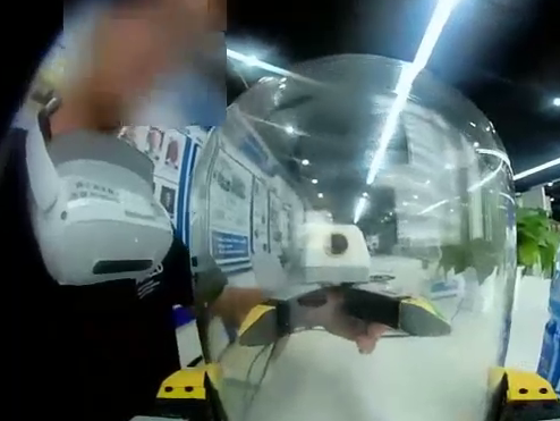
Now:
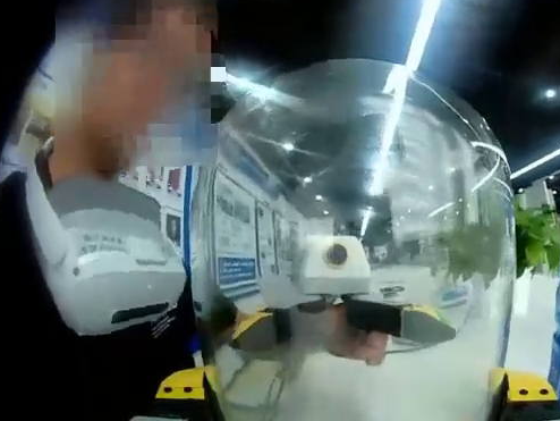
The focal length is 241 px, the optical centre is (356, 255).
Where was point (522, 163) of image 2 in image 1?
[522, 167]
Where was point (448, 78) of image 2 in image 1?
[456, 78]
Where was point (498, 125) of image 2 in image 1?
[502, 127]
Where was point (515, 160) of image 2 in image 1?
[516, 162]
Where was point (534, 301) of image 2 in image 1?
[523, 301]
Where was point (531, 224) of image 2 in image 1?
[527, 222]
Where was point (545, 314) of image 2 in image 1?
[536, 314]
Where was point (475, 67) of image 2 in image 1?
[485, 67]
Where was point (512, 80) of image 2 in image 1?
[521, 84]
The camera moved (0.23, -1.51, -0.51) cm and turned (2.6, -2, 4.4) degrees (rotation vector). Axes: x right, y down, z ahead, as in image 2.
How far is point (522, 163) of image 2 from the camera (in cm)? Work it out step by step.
In image 1: (522, 167)
Lens distortion: too large to triangulate
Depth ≈ 346.4 cm
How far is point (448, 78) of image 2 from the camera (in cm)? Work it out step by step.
In image 1: (456, 78)
Lens distortion: too large to triangulate
Depth ≈ 203.3 cm
